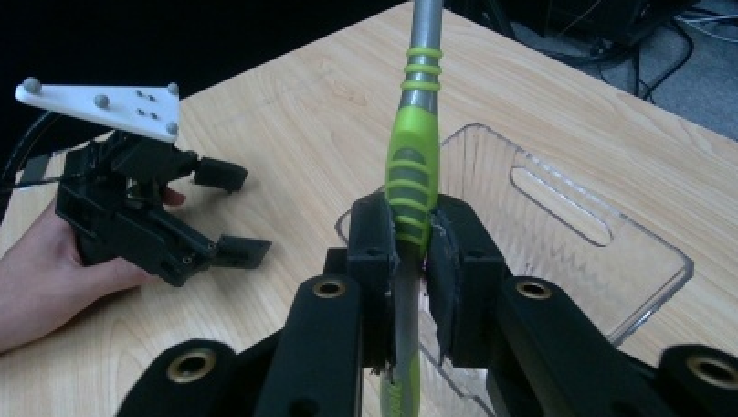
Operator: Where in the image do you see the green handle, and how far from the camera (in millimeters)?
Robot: <411, 187>, 94 mm
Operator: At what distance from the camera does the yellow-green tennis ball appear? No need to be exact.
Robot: Not found
